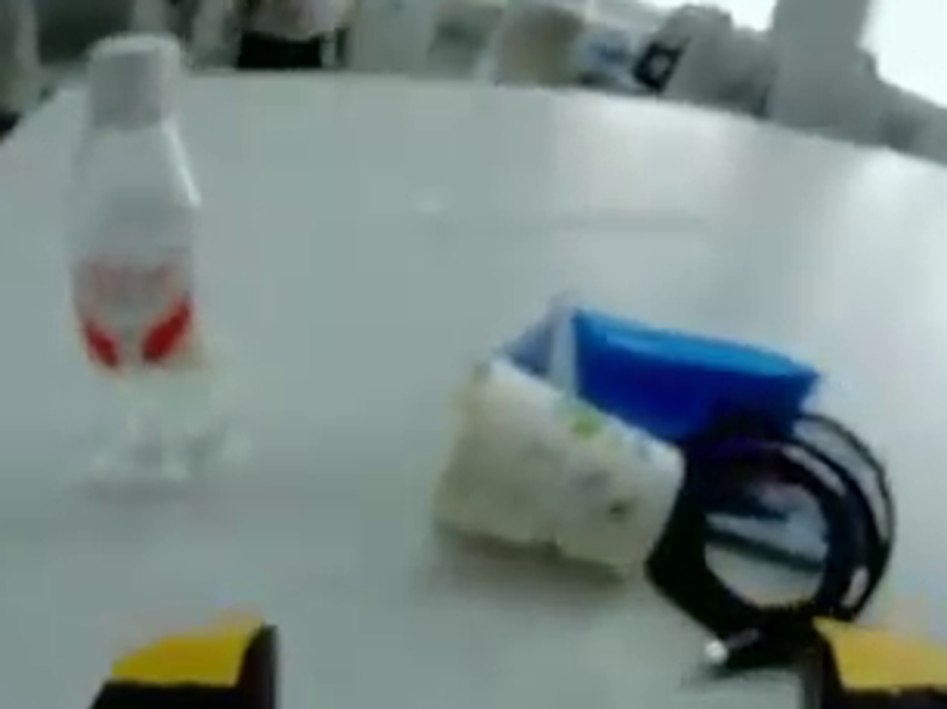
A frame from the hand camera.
For a loop over y counting up from 0 in top-left-origin pixel coordinates, which is reached first, the paper cup at (546, 472) or the white cap at (131, 69)? The white cap.
Would making a life-size cutout of the paper cup at (546, 472) as large as the white cap at (131, 69) really is require scaling it down? Yes.
In the sentence 'the paper cup at (546, 472) is ___ than the white cap at (131, 69)', which word makes the sentence true, smaller or bigger? Bigger.
A scan reads the image's pixels row by row starting from the top. Which does it reach first, the paper cup at (546, 472) or the white cap at (131, 69)? The white cap.
After rotating the image a quarter turn to the left, would the paper cup at (546, 472) sit below or above the white cap at (131, 69)? Above.
